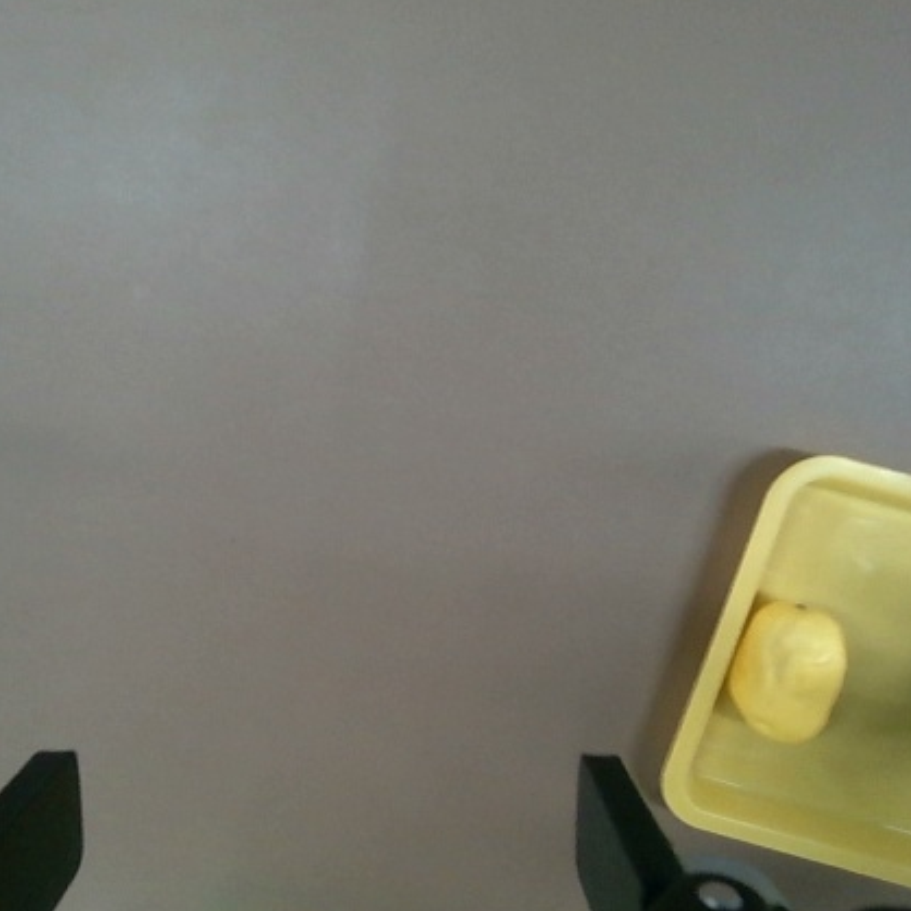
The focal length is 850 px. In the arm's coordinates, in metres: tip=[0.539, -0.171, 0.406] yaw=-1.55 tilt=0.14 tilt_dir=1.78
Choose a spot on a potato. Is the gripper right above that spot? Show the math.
Potato: pixel (790, 672)
Spot straight below the gripper: (449, 517)
Error right in the image: about 0.206 m
Error up in the image: about -0.090 m
Image right, in the arm's axes = (cos(yaw), sin(yaw)) = (cos(-1.55), sin(-1.55)) = (0.021, -1.000)
Image up, in the arm's axes = (-sin(yaw), cos(yaw)) = (1.000, 0.021)
Move = error right * image right + error up * image up = 0.206 * (0.021, -1.000) + (-0.090) * (1.000, 0.021) = (-0.086, -0.208) m
Goal = tip + move = (0.539, -0.171) + (-0.086, -0.208) = (0.453, -0.379) m
Distance to move = sqrt((-0.086)^2 + (-0.208)^2) = 0.225 m
Lined up (within 0.02 m)? 0.225 >= 0.02, so no
